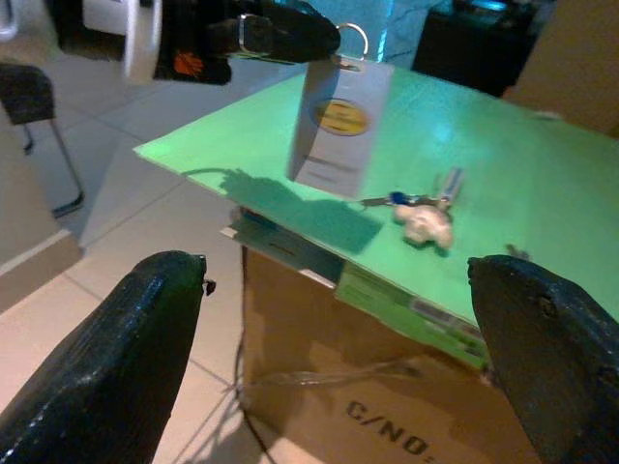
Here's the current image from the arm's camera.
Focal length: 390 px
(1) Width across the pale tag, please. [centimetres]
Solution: 5.0
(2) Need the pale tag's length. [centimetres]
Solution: 8.2
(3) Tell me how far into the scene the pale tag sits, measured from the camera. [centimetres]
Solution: 23.8
